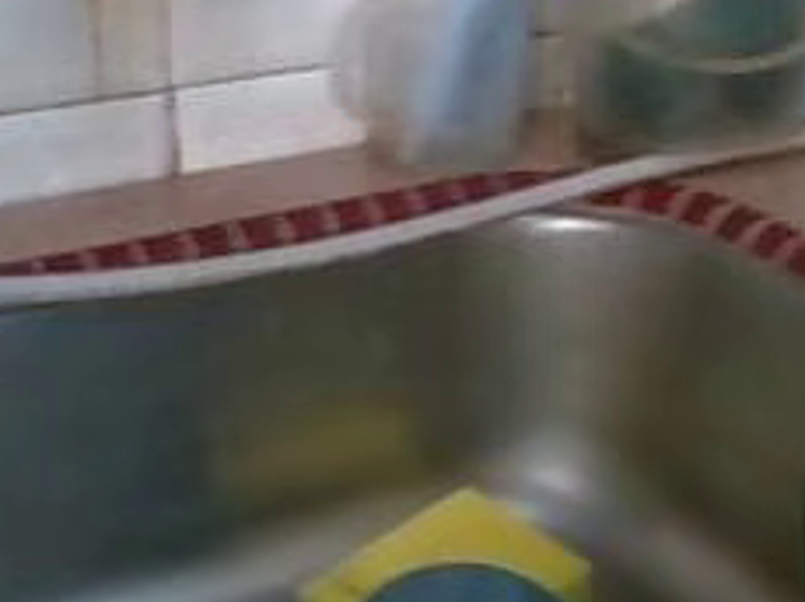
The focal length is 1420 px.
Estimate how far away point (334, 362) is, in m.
0.558
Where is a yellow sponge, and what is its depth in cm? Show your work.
Location: (467, 526)
Opposite edges: (304, 585), (563, 544)
Span in pixels = √((563 - 304)² + (585 - 544)²) = 262 px
Physical span ≈ 10.4 cm
Depth = focal length · physical span / span in pixels = 1420 · 10.4 / 262 = 56.4 cm
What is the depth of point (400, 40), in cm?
56.7
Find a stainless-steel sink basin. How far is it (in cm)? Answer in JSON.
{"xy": [638, 383], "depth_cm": 57.2}
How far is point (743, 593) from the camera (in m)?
0.540
